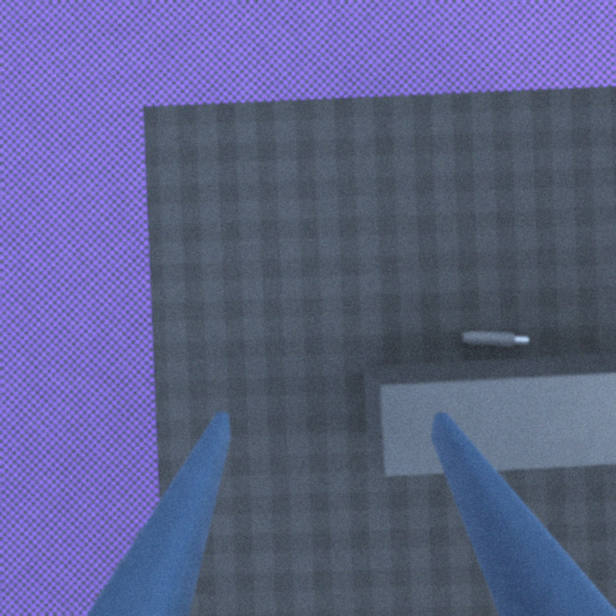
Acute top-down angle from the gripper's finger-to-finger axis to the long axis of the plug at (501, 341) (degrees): 2 deg
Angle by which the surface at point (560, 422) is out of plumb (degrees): 90 deg
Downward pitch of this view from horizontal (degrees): 90 deg
